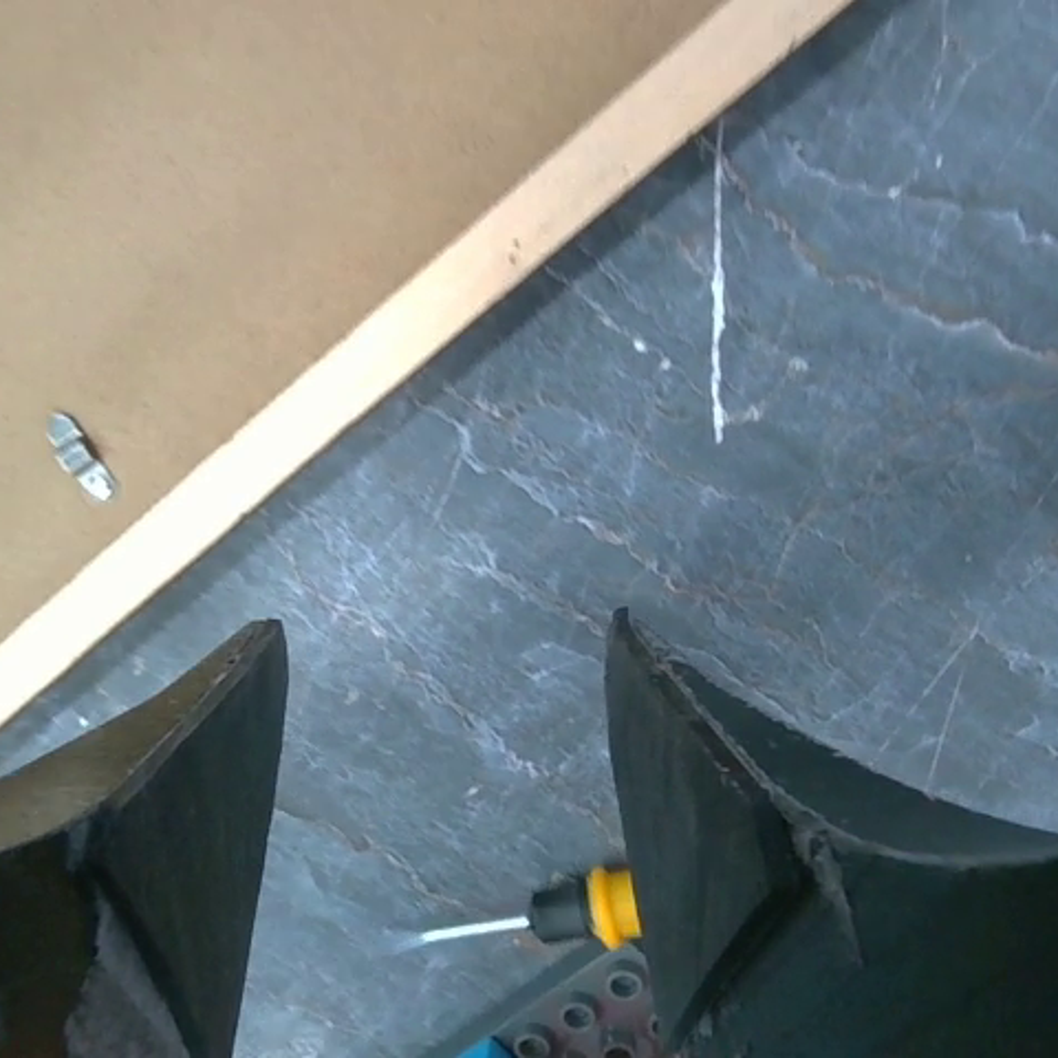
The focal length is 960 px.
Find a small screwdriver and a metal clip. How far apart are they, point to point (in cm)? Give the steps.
Small screwdriver: at (580, 909), depth ≈ 24.5 cm
Metal clip: at (73, 452), depth ≈ 22.5 cm
Offset across the image ≈ 16.9 cm
Depth offset = 24.5 − 22.5 = 2.0 cm
Straight-line distance = √(offset across the image² + depth offset²) = √(16.9² + 2.0²) = 17.0 cm
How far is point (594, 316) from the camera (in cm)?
21.3
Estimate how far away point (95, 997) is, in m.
0.070
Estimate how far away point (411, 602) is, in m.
0.236
